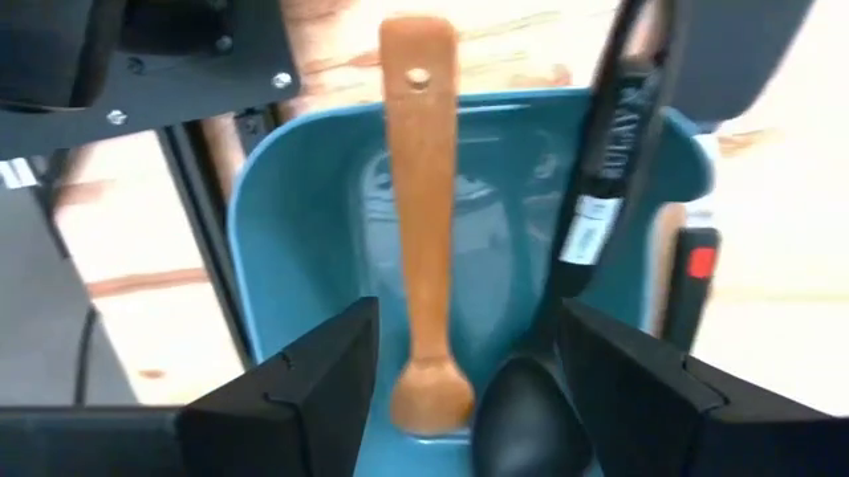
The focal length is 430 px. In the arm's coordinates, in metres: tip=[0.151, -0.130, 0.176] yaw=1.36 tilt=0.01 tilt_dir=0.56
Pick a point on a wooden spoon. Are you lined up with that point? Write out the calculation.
Wooden spoon: at (431, 392)
Spot straight below the gripper: (450, 225)
Offset right in the picture ~ -0.007 m
Offset up in the picture ~ -0.130 m
Picture right, in the arm's axes = (cos(yaw), sin(yaw)) = (cos(1.36), sin(1.36)) = (0.209, 0.978)
Picture up, in the arm's axes = (-sin(yaw), cos(yaw)) = (-0.978, 0.209)
Move = offset right * picture right + offset up * picture up = -0.007 * (0.209, 0.978) + (-0.130) * (-0.978, 0.209) = (0.126, -0.034) m
New position = tip + move = (0.151, -0.130) + (0.126, -0.034) = (0.277, -0.164) m
Distance to move = sqrt(0.126**2 + (-0.034)**2) = 0.131 m
Lined up (within 0.02 m)? 0.131 >= 0.02, so no
